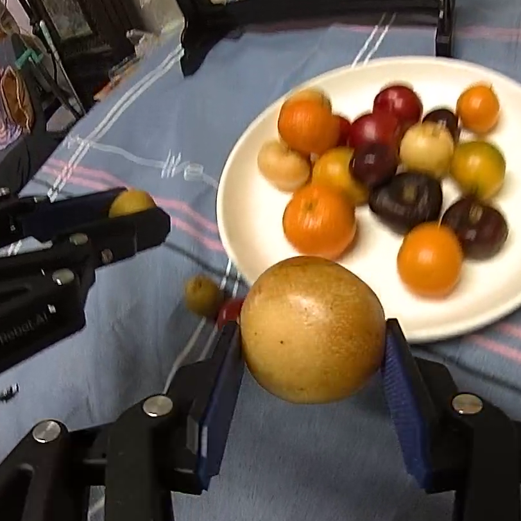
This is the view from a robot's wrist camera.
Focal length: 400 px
Kindly provide the distance between the red tomato located at x=396, y=99 and the large round tan fruit located at x=314, y=325.
Answer:
23.1cm.
For a two-finger grasp, how wide is the large round tan fruit located at x=314, y=325?
Answer:
4.1cm.
Which one is less deep in the scene, the large round tan fruit located at x=314, y=325 or the red tomato located at x=396, y=99?
Answer:
The large round tan fruit.
